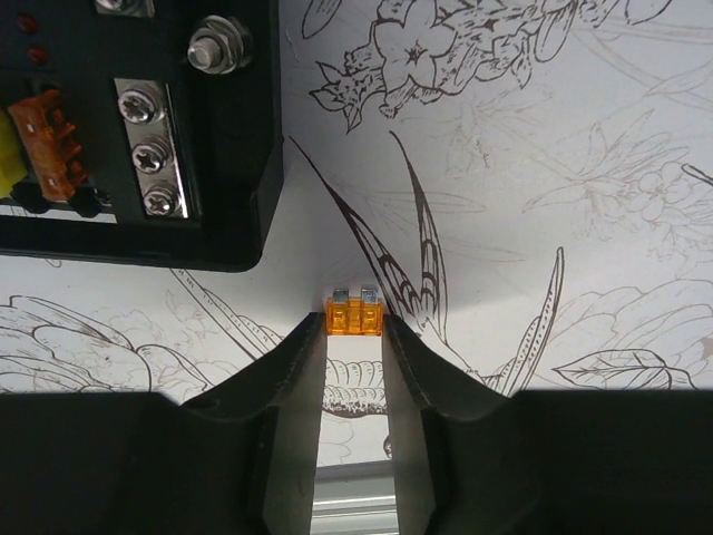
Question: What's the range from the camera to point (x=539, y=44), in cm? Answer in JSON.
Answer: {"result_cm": 9.7}

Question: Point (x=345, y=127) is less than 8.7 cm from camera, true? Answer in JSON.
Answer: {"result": false}

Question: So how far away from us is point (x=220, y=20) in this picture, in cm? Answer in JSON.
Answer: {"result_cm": 7.9}

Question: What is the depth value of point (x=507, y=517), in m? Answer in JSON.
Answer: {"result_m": 0.036}

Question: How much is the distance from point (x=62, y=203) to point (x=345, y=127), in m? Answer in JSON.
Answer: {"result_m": 0.074}

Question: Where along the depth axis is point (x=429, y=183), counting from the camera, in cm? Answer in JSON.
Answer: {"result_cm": 11.9}

